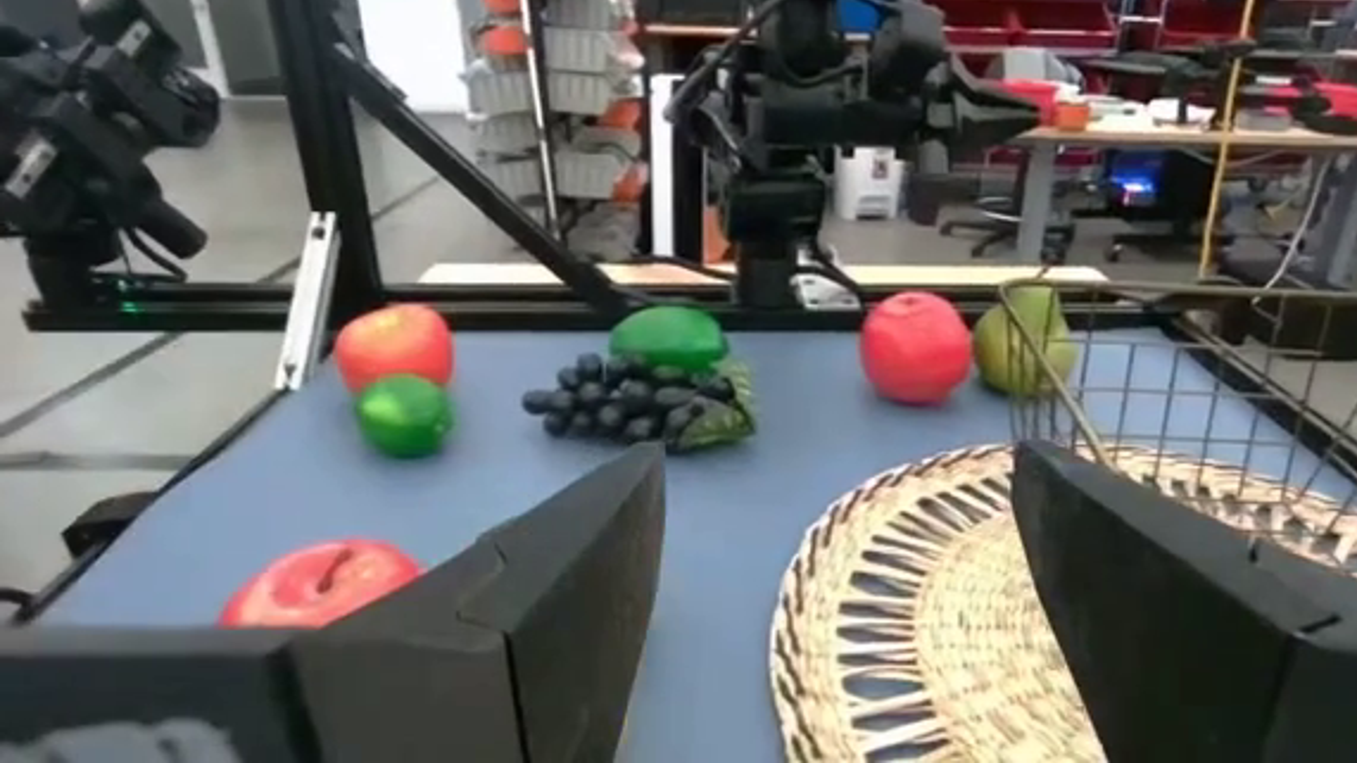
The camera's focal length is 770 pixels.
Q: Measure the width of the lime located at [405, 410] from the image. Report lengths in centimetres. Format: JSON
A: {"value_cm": 5.5}
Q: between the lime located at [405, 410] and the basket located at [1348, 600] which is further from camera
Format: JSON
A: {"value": "lime"}
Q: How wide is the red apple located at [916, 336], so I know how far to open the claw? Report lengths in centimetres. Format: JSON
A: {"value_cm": 7.5}
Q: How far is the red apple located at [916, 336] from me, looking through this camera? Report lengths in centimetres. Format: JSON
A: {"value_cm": 52.6}
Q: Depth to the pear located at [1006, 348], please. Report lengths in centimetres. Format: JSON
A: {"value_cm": 55.1}
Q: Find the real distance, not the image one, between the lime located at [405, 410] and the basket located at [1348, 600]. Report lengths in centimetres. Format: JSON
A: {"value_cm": 48.1}
